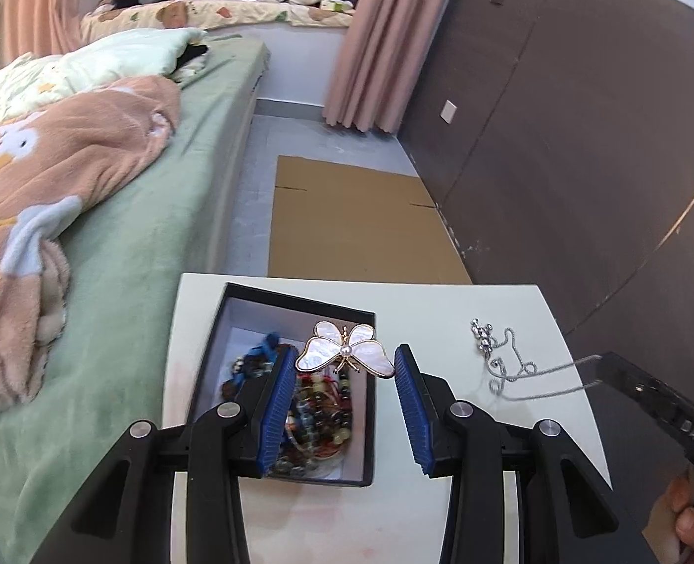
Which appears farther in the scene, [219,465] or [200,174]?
[200,174]

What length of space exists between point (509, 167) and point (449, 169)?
1.185 ft

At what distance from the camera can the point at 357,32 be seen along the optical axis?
1051 millimetres

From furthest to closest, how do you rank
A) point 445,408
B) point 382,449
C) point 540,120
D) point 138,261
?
point 540,120, point 138,261, point 382,449, point 445,408

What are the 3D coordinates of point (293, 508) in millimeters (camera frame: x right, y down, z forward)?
(-36, 155, 163)

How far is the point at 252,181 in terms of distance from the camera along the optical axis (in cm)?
108.1

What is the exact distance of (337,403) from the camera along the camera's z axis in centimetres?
20.0

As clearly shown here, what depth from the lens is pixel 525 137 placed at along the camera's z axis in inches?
29.89

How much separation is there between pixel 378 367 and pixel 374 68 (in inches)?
60.53

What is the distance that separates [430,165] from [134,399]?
141.4 cm

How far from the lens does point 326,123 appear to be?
5.114 feet

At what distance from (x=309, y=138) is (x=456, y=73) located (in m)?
0.787

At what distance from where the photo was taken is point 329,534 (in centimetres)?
15.7

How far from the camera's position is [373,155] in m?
1.442

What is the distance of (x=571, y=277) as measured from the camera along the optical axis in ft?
2.070

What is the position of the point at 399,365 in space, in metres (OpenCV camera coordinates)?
(0.020, 0.032, 0.113)

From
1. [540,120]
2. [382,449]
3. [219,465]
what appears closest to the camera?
[219,465]

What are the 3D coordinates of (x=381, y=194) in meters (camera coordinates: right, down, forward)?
(0.145, -0.361, 1.223)

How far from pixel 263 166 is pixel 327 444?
118.7 cm

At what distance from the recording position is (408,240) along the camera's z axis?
1.086 metres

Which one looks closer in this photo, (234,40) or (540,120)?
(540,120)

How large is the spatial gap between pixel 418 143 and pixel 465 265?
739 mm

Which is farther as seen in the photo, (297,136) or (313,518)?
(297,136)
